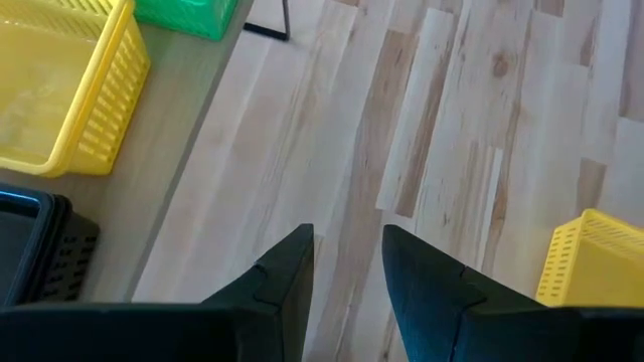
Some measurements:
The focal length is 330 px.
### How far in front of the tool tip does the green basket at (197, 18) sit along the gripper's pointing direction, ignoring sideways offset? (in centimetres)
About 15.2 cm.

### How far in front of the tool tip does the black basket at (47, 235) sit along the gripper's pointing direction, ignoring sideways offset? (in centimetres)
About 4.3 cm.

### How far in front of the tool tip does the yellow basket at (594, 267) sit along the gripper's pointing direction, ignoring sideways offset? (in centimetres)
About 21.3 cm.

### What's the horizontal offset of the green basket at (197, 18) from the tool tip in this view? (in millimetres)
Something like 98 mm to the left.

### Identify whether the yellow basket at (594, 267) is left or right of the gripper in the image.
Right, as far as I can tell.

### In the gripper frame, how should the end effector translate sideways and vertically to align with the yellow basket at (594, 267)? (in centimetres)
Move 29.2 cm to the right and 15.7 cm down.

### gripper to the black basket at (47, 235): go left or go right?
My answer: left.

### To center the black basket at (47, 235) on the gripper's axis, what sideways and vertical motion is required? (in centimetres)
To line the gripper up with the black basket at (47, 235) in its own frame, it should move 14.6 cm to the left and 2.2 cm down.

